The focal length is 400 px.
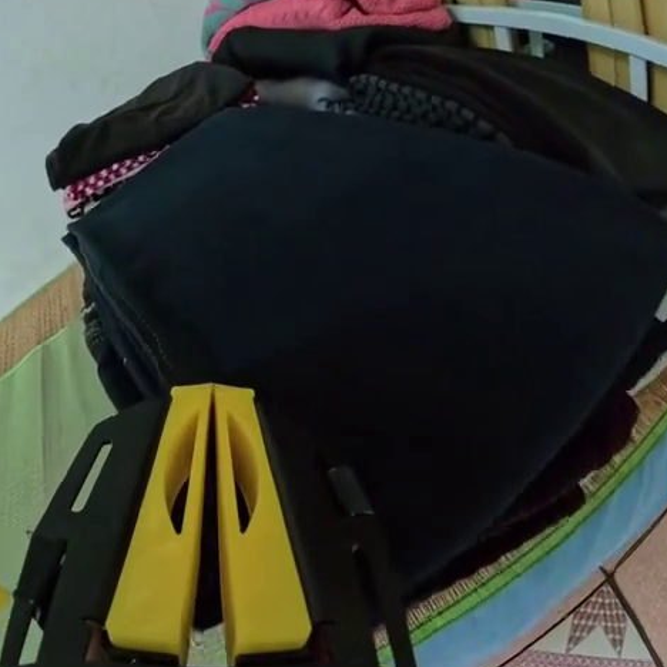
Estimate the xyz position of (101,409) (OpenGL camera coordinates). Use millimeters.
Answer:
(-447, -141, -677)

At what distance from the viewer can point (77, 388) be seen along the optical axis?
746mm

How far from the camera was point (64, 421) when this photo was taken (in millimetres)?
682

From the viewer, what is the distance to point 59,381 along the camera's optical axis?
0.782 m

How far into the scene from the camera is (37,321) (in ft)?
3.354

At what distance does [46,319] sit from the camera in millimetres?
1014

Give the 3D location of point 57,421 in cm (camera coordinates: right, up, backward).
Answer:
(-57.5, -17.3, -68.8)

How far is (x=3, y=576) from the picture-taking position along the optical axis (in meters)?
0.430

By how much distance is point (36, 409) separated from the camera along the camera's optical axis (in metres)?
0.734

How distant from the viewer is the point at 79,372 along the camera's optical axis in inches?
30.75

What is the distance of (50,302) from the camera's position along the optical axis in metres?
1.080
